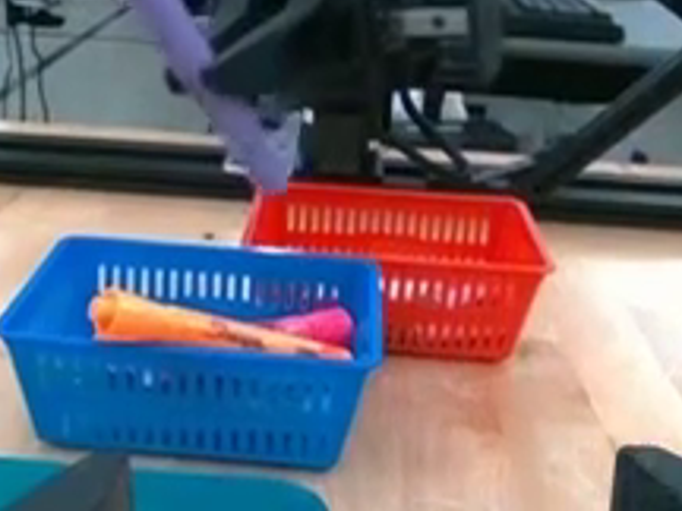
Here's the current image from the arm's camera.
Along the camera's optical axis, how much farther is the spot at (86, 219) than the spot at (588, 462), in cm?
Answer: 22.5
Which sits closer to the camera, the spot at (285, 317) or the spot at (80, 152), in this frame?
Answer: spot at (285, 317)
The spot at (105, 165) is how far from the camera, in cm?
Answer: 73.4
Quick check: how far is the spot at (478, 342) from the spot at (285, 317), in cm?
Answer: 9.8
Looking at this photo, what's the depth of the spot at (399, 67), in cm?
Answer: 45.8
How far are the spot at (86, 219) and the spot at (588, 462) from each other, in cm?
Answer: 37.2
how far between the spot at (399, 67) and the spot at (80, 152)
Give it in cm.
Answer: 37.2
